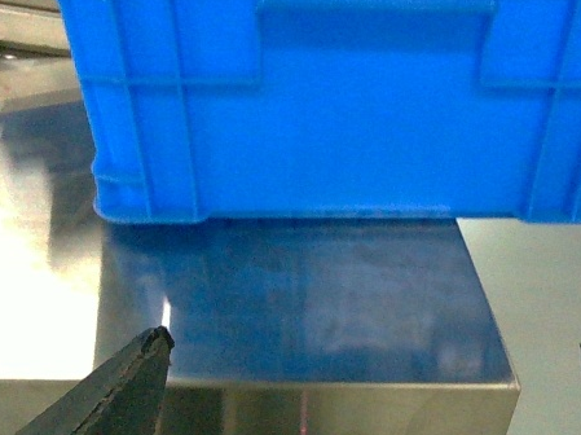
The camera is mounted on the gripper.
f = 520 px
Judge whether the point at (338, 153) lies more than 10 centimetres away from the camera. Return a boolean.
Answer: true
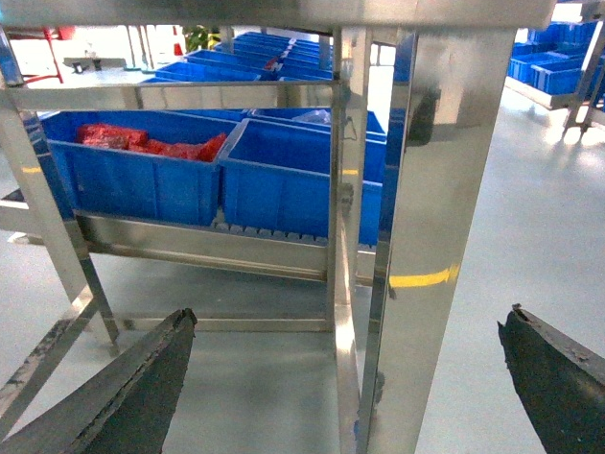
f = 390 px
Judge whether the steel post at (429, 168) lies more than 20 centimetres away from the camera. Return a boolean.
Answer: false
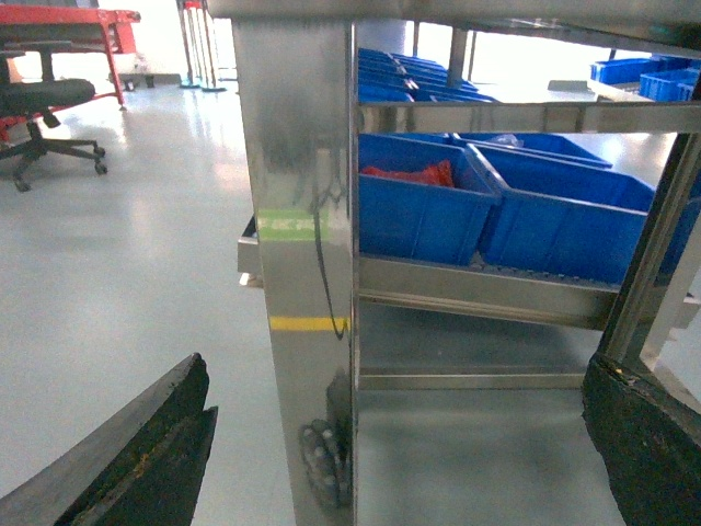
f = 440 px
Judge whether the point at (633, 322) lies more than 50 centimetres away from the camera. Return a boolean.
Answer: true
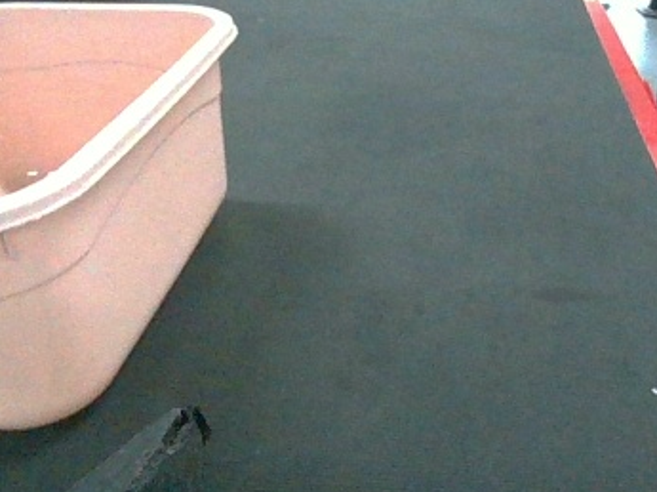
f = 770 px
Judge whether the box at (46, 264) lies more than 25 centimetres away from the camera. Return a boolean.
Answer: true
